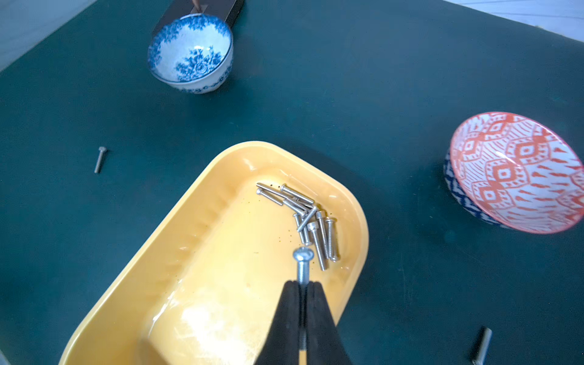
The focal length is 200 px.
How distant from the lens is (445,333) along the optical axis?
0.649 feet

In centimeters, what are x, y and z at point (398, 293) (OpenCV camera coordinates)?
(10.6, 11.1, 21.2)

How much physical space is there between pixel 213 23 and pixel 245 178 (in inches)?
9.23

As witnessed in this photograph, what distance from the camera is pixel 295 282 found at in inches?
3.57

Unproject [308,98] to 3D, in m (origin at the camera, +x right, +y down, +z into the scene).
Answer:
(0.018, -0.115, 0.315)

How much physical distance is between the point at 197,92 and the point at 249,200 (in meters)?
0.167

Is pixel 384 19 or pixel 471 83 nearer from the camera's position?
pixel 471 83

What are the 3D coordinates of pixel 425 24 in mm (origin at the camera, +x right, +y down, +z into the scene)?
(230, -259, 366)

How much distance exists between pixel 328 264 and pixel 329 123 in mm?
176

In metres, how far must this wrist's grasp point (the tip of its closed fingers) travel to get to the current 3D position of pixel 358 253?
0.090

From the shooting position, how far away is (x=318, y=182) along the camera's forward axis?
203 mm

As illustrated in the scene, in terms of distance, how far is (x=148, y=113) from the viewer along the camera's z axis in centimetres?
31.9

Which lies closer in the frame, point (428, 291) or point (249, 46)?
point (428, 291)

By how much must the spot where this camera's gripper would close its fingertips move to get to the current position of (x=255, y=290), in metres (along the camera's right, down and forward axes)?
(-0.044, 0.060, 0.124)

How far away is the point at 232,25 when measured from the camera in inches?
15.16

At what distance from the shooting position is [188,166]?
0.280 m

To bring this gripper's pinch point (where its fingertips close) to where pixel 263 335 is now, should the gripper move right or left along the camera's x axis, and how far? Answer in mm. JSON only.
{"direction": "left", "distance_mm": 34}

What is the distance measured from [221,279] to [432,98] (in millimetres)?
365

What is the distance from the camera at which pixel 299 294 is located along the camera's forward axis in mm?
85

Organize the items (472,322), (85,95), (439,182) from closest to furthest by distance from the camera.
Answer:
(472,322) < (439,182) < (85,95)

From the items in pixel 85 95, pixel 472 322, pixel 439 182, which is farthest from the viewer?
pixel 85 95

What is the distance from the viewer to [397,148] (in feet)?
0.904

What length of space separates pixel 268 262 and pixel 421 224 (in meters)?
0.179

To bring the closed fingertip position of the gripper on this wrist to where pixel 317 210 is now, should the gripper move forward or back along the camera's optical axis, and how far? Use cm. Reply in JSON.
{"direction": "forward", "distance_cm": 14.4}

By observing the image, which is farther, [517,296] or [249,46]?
[249,46]

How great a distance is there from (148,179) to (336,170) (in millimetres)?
252

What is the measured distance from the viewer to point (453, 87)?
1.016 feet
